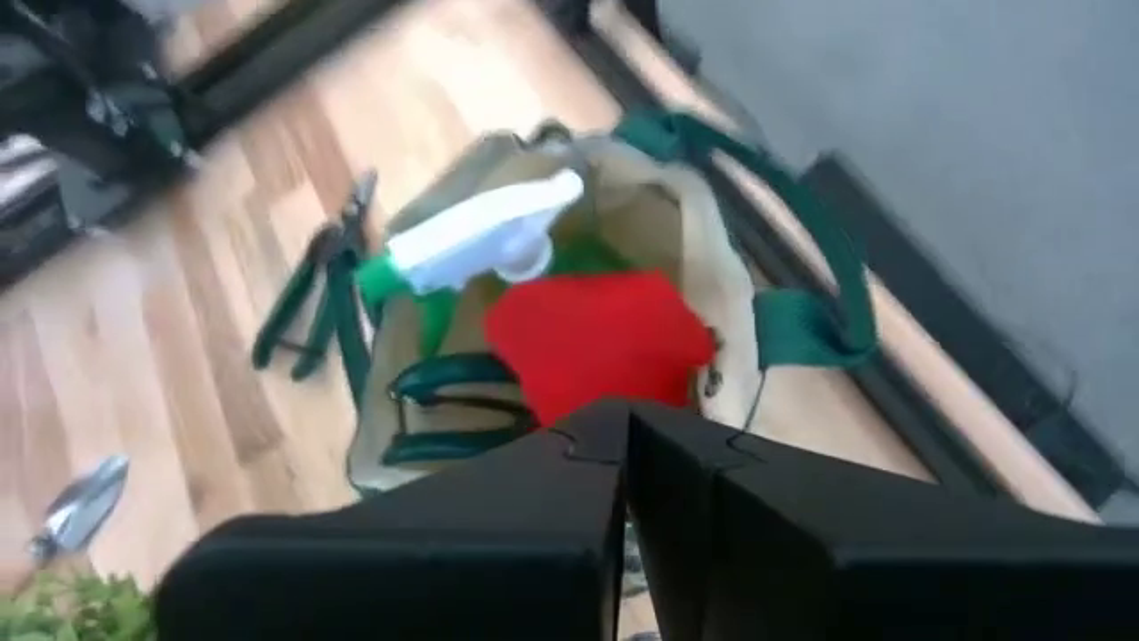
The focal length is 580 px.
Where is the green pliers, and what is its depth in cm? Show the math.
Location: (339, 246)
Endpoints: (305, 375), (365, 174)
Size in the image = √((365 − 305)² + (375 − 174)²) = 210 px
True size ≈ 15.9 cm
Distance = focal length × true size / size in the image = 580 × 15.9 / 210 = 43.9 cm
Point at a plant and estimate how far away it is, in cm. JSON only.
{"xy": [77, 606], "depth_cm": 25.9}
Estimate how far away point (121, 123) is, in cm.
47.8
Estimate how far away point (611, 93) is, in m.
0.408
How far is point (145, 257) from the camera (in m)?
0.487
